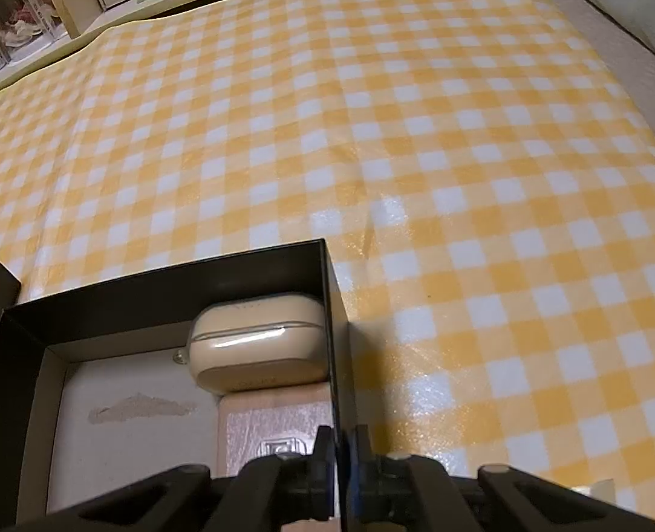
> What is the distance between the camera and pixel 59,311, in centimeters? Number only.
21.9
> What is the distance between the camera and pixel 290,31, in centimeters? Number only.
41.8
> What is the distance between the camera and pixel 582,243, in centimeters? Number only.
23.8
